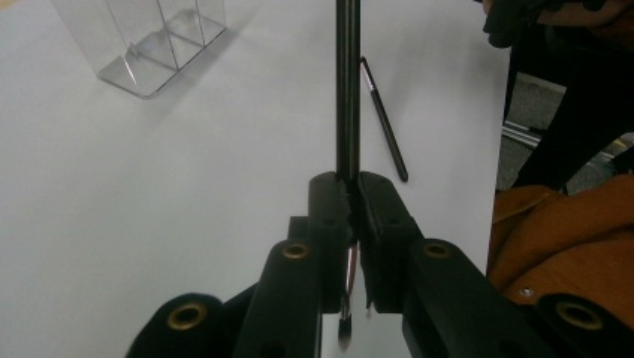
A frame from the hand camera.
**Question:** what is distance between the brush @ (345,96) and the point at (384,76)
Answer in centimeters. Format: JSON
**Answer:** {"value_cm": 27.8}

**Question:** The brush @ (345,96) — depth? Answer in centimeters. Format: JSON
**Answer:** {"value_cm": 8.1}

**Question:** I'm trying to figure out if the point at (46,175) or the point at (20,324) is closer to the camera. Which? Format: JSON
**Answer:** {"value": "point at (20,324)"}

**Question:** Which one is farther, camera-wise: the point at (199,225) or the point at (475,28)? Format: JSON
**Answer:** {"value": "point at (475,28)"}

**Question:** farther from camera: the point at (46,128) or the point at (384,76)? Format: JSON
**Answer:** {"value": "point at (384,76)"}

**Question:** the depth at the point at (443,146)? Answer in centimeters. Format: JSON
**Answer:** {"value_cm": 29.7}

